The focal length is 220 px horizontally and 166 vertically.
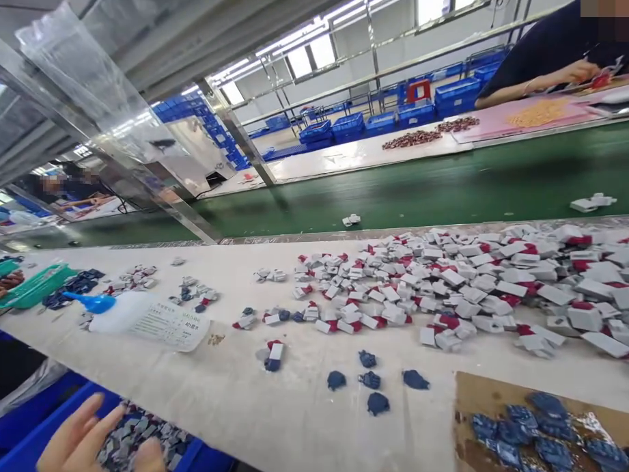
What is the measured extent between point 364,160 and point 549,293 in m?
0.703

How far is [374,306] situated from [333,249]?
171mm

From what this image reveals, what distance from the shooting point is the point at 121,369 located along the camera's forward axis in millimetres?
346

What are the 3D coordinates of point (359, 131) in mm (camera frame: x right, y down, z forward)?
(678, -2124, 3399)

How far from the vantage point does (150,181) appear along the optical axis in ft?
1.477

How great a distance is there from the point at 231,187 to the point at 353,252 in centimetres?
93.3

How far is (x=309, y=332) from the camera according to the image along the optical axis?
31.1 cm

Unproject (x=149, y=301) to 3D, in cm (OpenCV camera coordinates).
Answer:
(-23.0, 12.3, 28.8)

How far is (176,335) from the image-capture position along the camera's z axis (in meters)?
0.311

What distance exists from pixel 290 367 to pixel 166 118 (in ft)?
12.219

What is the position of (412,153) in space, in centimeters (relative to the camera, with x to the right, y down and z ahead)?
(31.1, -34.9, 71.5)

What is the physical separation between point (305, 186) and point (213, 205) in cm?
52.6

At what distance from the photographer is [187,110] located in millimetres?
2568

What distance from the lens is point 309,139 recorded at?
3378mm

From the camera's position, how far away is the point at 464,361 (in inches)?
9.23

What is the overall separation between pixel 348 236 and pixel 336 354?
11.22 inches

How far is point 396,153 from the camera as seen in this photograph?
753 mm

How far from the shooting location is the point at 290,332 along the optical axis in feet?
1.047
